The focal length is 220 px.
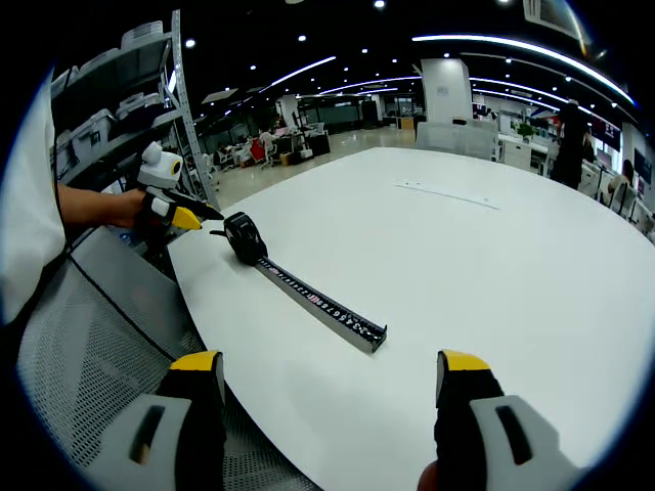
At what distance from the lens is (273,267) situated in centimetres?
34.1

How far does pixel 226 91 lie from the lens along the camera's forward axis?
12.565 ft

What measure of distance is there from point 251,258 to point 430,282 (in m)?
0.29

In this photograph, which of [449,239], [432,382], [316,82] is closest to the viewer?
[432,382]

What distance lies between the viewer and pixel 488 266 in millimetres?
267

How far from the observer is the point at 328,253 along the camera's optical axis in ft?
1.19

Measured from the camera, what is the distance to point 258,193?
0.73m

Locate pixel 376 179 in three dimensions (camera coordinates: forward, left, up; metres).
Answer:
(0.645, -0.139, 0.231)

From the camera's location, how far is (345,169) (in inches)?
31.25

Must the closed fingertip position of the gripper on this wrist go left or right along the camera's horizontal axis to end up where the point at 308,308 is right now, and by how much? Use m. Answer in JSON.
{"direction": "left", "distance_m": 0.033}

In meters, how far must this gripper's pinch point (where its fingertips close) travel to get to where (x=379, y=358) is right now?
0.10

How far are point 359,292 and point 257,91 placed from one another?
21.895 ft

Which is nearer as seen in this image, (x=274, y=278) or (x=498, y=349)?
(x=498, y=349)

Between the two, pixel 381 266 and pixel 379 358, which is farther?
pixel 381 266

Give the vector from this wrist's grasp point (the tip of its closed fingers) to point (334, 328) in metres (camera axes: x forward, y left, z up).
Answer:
(0.111, 0.001, -0.025)

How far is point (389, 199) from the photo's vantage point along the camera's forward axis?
503mm

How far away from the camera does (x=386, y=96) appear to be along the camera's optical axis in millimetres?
5004

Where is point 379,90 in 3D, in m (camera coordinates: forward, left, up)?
(4.979, -1.401, 4.813)

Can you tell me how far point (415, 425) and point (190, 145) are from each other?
4.061 ft

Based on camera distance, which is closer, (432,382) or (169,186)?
(432,382)

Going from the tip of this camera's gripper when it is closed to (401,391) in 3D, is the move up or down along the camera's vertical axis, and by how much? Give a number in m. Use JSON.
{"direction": "down", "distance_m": 0.067}

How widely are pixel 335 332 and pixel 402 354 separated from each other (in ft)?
0.26

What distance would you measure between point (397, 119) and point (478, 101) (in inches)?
97.76

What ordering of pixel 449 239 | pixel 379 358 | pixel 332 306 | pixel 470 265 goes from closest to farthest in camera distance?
pixel 379 358, pixel 332 306, pixel 470 265, pixel 449 239

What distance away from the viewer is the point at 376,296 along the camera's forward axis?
269mm

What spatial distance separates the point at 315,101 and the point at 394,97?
2319 millimetres

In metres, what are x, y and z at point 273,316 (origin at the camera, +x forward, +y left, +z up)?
(0.266, 0.076, -0.083)
